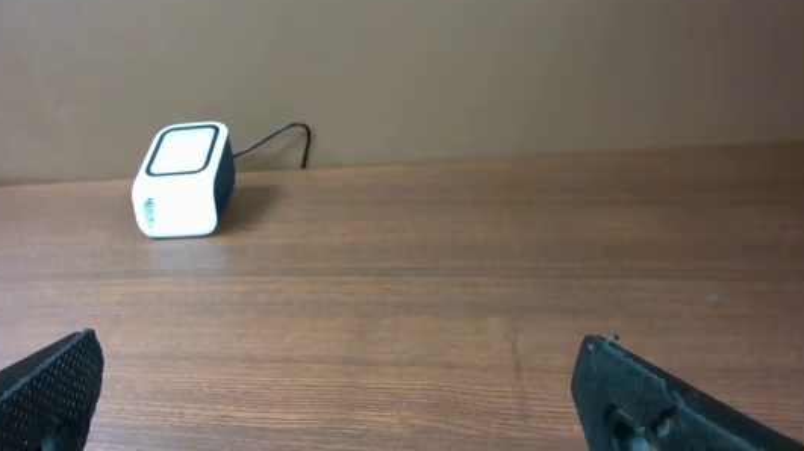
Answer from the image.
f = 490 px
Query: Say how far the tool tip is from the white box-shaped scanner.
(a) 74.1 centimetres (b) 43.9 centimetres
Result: b
